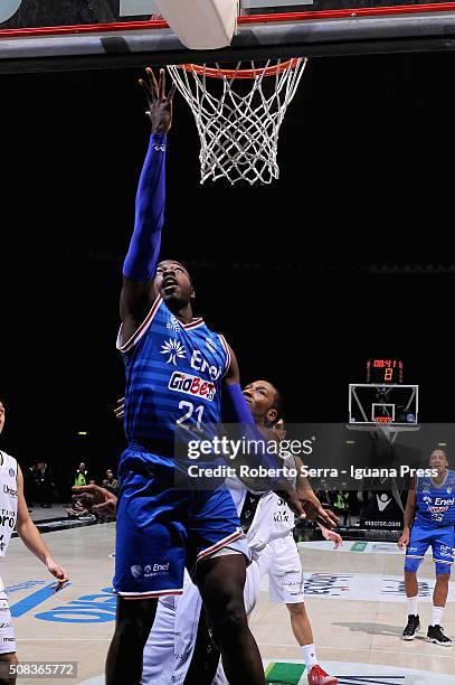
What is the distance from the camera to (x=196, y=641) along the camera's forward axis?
403 centimetres

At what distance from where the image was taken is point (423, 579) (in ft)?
36.2

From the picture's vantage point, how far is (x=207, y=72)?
6832 mm

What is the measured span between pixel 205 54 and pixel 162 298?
3.11ft

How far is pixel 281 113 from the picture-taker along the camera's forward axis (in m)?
7.38

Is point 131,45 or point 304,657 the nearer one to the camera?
point 131,45

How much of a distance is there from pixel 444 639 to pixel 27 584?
4.85m

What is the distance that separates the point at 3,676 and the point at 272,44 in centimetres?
285

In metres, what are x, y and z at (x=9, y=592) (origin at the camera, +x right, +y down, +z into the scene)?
(-2.30, 2.64, 9.00)

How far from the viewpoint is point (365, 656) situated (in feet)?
20.4

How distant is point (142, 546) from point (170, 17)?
1.82 metres

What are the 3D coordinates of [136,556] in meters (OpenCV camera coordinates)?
(-0.32, 0.76, 3.04)

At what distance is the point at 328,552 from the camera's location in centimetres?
1420

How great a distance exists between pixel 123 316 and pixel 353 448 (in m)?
22.9

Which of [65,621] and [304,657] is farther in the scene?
[65,621]

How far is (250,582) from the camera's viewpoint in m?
4.65

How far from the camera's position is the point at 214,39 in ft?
9.83

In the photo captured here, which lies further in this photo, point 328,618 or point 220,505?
point 328,618

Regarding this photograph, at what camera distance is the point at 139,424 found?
318cm

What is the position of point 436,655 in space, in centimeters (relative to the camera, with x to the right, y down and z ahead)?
(158, 236, 645)

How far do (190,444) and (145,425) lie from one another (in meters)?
0.18

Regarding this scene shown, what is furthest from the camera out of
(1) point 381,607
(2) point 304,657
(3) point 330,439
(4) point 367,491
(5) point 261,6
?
(3) point 330,439

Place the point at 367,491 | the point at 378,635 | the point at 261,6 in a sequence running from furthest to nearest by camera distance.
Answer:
the point at 367,491
the point at 378,635
the point at 261,6
